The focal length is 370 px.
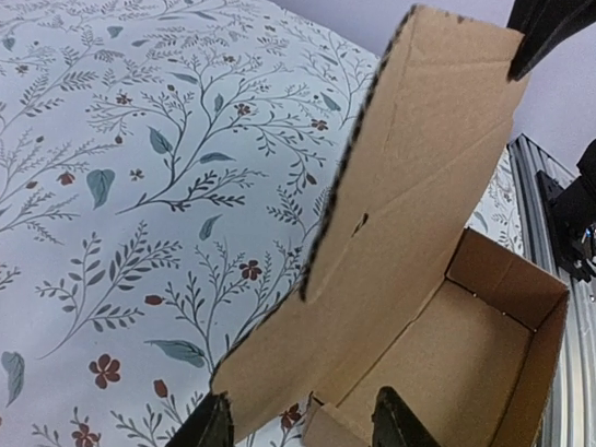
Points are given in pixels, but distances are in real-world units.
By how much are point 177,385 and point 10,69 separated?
1.014 feet

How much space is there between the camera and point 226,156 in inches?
10.93

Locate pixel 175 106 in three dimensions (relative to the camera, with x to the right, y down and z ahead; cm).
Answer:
(-10.4, -9.8, 29.3)

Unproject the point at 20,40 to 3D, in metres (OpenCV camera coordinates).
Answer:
(-0.285, -0.184, 0.276)

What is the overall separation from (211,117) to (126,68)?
0.338ft

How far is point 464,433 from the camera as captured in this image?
187mm

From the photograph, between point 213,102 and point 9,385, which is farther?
point 213,102

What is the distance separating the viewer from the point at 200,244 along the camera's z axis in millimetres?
224

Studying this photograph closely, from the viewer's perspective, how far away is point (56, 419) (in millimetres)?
135

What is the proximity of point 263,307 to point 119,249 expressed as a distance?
0.091 m

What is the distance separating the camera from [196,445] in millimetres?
65

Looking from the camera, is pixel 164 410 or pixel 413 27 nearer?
pixel 413 27

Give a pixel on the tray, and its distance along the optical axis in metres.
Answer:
(479, 362), 0.225 metres

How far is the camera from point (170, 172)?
249mm

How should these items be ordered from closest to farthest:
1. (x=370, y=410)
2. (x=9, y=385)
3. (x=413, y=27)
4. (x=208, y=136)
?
1. (x=413, y=27)
2. (x=9, y=385)
3. (x=370, y=410)
4. (x=208, y=136)

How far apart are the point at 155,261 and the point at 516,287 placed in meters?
0.249

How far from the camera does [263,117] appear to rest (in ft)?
1.063

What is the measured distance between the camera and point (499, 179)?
0.428 metres

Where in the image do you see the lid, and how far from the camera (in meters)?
(415, 175), 0.099 meters
